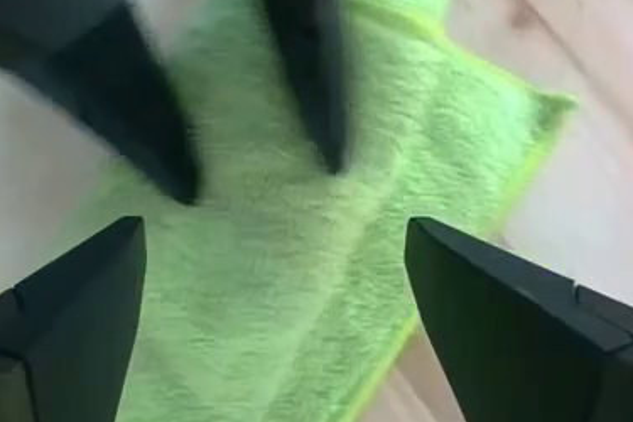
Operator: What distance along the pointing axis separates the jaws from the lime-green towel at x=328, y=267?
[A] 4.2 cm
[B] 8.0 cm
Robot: [A] 4.2 cm
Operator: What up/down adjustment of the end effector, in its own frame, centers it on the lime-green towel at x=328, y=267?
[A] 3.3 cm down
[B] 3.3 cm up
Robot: [A] 3.3 cm down
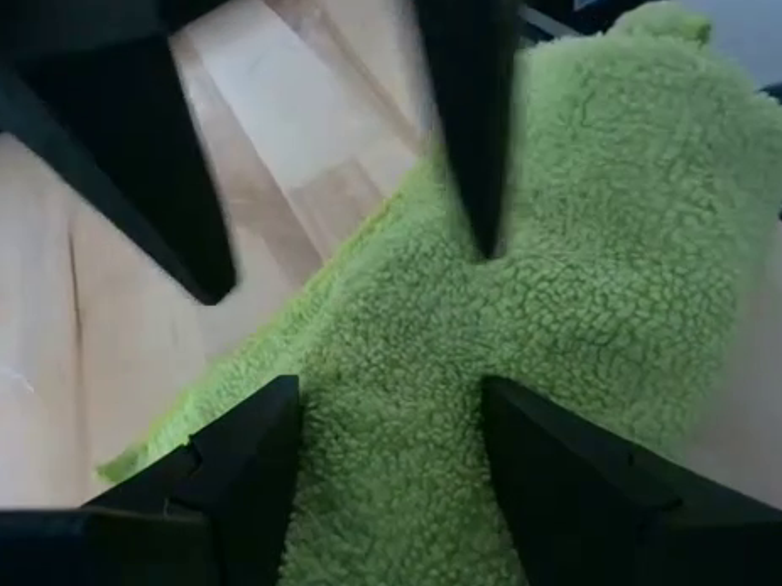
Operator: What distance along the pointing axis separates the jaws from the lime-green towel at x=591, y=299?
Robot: 0.6 cm
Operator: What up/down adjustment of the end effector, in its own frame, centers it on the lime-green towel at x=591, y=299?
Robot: 1.9 cm up
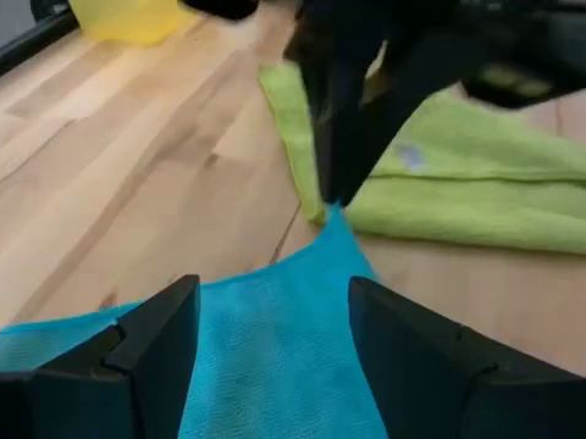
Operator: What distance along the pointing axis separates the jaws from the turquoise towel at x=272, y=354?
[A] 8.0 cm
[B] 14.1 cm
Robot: [A] 8.0 cm
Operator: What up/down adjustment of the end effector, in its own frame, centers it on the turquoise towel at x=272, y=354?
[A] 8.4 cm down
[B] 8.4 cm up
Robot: [A] 8.4 cm down
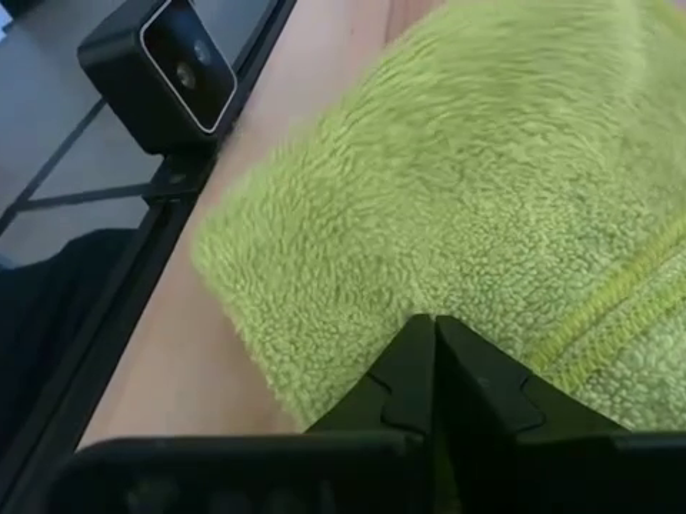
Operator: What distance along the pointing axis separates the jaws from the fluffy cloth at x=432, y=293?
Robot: 1.0 cm
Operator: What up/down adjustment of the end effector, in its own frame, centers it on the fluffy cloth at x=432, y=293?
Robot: 0.7 cm up
